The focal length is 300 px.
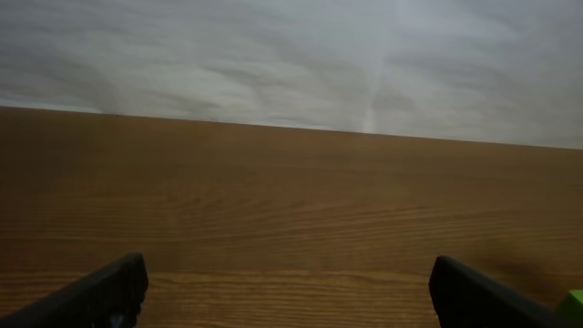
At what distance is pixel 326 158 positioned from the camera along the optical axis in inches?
21.47

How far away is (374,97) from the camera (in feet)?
2.07

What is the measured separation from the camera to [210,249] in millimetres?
326

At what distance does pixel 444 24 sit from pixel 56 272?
70.7cm

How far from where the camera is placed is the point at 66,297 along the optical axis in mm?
68

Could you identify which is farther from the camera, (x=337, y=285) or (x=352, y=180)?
(x=352, y=180)

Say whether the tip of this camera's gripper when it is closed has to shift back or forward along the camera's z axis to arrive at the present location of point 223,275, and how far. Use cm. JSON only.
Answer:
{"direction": "forward", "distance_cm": 20.2}

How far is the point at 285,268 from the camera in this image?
316 millimetres

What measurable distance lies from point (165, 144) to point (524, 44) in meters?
0.74

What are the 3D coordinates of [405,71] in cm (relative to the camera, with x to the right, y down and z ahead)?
(25.0, -19.2, 60.7)

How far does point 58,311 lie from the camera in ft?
0.21

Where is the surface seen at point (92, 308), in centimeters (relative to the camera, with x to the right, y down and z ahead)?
(-4.9, 3.7, 7.4)

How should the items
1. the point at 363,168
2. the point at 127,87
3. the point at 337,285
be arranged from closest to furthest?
the point at 337,285 < the point at 363,168 < the point at 127,87

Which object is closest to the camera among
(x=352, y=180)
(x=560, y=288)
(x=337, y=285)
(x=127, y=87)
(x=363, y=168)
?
(x=337, y=285)

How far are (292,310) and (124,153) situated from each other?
369 millimetres

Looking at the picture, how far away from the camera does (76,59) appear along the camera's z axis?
53.8 cm

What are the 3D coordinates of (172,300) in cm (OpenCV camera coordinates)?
(-10.3, 12.4, 26.8)

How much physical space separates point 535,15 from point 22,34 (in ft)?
3.11

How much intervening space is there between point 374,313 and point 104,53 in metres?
0.60

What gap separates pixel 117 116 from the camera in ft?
1.96

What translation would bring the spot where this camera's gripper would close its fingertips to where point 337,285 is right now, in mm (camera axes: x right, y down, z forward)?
(54, 89, 207)

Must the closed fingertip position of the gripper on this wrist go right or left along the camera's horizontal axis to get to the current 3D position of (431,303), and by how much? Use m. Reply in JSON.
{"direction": "right", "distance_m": 0.147}

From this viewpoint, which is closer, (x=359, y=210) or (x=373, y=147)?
(x=359, y=210)

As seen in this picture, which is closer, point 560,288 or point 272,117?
point 560,288

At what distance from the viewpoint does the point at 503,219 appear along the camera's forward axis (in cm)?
44.3

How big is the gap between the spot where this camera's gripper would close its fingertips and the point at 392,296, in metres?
0.25

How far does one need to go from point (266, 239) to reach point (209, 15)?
1.348 feet
